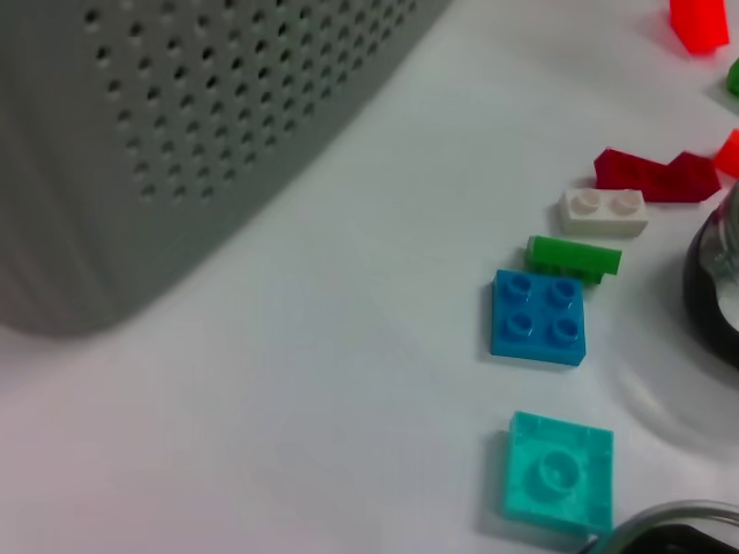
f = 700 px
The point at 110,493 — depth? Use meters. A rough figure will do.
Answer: Its depth is about 0.22 meters.
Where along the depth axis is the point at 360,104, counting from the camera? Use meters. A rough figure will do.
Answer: Around 0.30 meters.
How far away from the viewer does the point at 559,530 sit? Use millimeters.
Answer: That's 222 millimeters.
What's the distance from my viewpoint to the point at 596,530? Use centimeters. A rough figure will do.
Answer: About 22 centimeters from the camera.
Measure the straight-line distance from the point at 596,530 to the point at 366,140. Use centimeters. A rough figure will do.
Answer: Roughly 18 centimeters in a straight line.
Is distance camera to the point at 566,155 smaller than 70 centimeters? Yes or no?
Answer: Yes.
